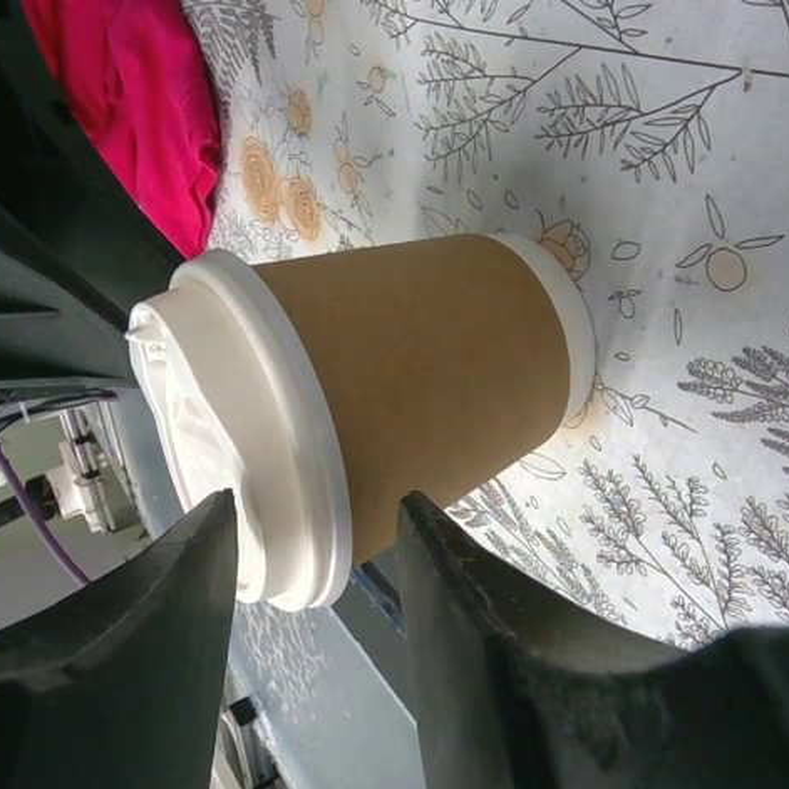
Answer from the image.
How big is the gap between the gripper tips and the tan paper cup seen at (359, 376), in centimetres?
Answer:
2.7 cm.
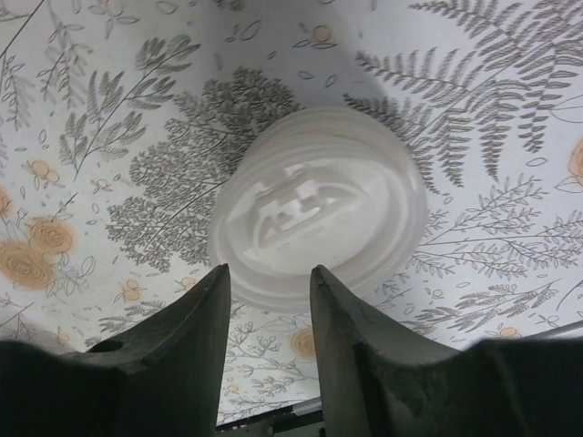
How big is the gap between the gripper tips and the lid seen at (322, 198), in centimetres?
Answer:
4.5 cm.
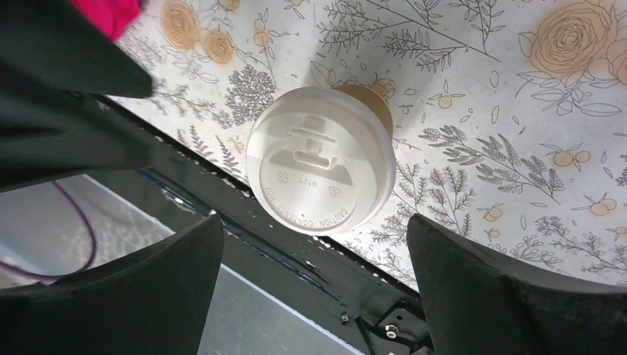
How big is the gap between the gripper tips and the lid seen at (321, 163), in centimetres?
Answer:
3.6 cm.
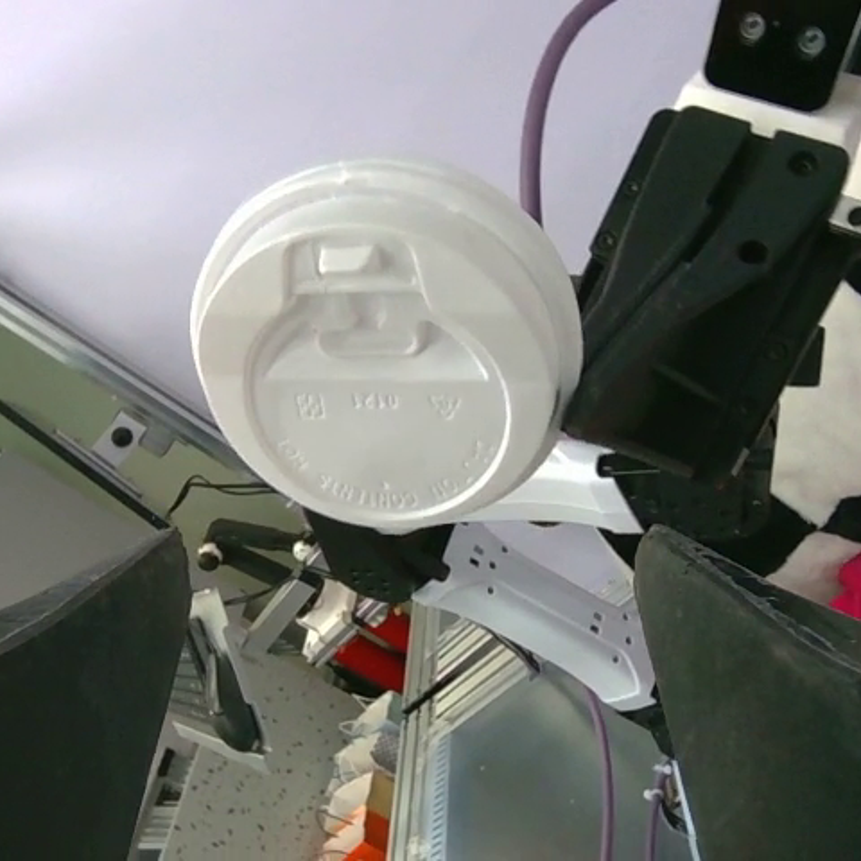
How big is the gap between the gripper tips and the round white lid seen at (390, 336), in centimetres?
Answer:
4.1 cm.
